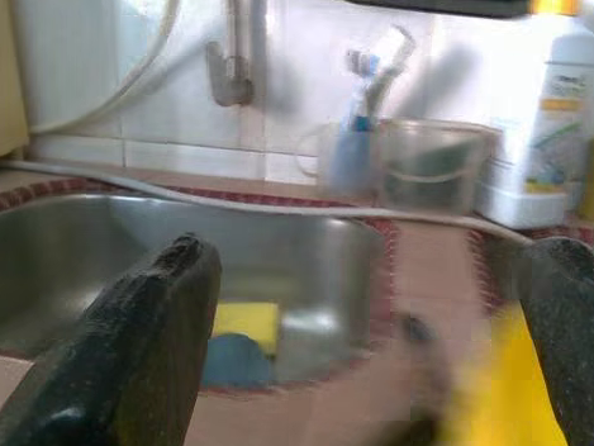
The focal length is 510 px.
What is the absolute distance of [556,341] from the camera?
8.2cm

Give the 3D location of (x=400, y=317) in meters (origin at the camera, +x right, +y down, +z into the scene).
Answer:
(0.069, 0.063, 0.334)

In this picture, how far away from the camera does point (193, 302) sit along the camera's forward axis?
0.280 ft

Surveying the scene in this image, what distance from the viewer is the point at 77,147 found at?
687mm

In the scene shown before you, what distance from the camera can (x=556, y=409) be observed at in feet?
0.27

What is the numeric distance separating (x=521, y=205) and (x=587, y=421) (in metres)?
0.46

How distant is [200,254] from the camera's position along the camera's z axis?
0.303 ft

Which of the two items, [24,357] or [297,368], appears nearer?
[24,357]

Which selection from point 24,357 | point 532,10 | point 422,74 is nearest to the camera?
point 24,357

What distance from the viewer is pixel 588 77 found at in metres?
0.46

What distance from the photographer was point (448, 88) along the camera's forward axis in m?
0.57

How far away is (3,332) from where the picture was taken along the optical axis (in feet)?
1.75

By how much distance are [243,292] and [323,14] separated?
1.079 feet

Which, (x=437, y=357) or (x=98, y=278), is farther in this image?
(x=98, y=278)

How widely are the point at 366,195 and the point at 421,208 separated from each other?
81 millimetres

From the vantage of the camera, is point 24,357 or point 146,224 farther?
point 146,224

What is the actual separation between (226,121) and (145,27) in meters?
0.14

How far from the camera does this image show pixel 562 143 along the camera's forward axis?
47.9 centimetres

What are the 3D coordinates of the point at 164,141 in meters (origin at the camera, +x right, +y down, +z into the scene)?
(-0.168, -0.104, 0.661)

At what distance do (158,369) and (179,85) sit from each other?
608 mm

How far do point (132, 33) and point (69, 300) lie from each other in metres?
0.33

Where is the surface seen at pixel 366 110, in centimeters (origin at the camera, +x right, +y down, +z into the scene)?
(7.4, -11.8, 53.2)

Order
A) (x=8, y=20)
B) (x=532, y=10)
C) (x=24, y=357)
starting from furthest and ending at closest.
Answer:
(x=8, y=20), (x=532, y=10), (x=24, y=357)
